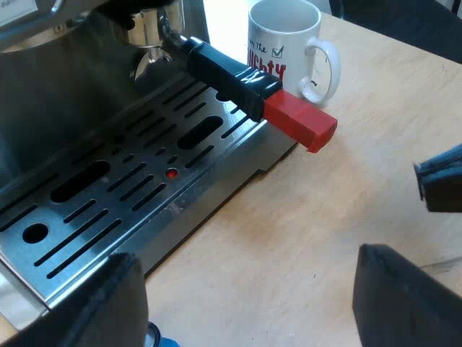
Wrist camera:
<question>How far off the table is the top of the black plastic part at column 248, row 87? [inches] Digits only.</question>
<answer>6.4</answer>
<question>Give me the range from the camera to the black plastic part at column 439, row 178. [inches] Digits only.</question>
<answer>8.4</answer>
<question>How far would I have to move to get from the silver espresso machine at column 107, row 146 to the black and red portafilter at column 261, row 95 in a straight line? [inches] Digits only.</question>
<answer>7.1</answer>
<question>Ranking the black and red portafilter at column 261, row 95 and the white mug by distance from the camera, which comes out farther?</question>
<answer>white mug</answer>
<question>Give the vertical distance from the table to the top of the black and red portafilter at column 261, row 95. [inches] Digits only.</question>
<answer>6.4</answer>
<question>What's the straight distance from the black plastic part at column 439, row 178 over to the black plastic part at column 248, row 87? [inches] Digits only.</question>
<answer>5.3</answer>
